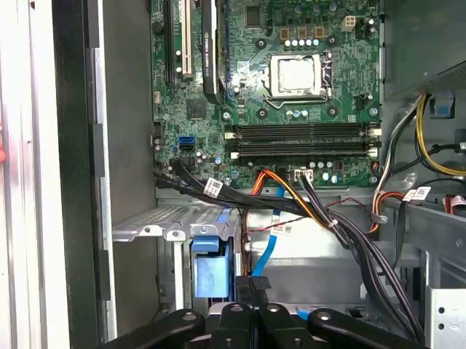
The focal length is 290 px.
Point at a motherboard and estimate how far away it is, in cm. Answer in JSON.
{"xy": [266, 83], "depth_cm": 31.4}
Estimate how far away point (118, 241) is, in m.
0.187
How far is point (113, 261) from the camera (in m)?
0.179
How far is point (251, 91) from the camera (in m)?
0.317
